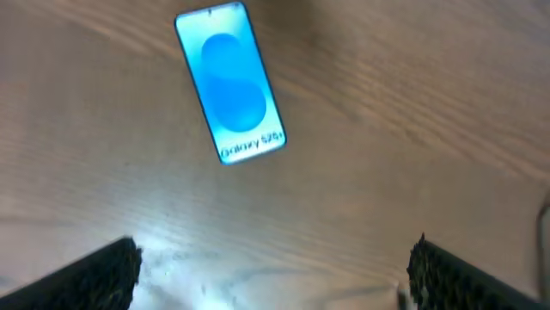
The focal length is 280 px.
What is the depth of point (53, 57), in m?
0.258
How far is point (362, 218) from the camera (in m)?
0.333
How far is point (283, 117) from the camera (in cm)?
30.9
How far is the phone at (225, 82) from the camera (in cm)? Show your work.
True size: about 7.4 cm
Opposite edges: (197, 92), (265, 70)
Size in pixels = sqrt((265 - 197)^2 + (92 - 70)^2) = 71 px
Depth = focal length * true size / size in pixels = 280 * 7.4 / 71 = 29.2 cm
